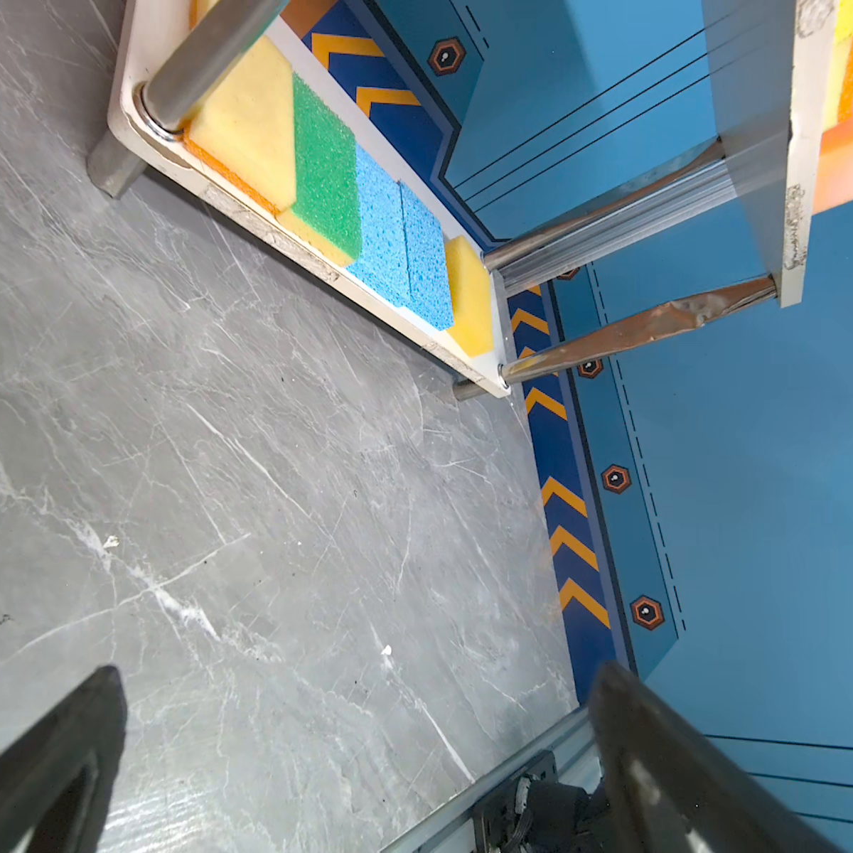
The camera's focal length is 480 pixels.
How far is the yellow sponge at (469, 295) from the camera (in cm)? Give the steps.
Actual size ≈ 12.4 cm
Endpoints: (466, 238), (473, 357)
Size in the image = √((473 - 466)² + (357 - 238)²) = 119 px
Distance = focal length × actual size / size in the image = 480 × 12.4 / 119 = 50.0 cm
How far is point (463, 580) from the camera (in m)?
0.533
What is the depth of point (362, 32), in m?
0.561
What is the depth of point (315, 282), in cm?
44.7
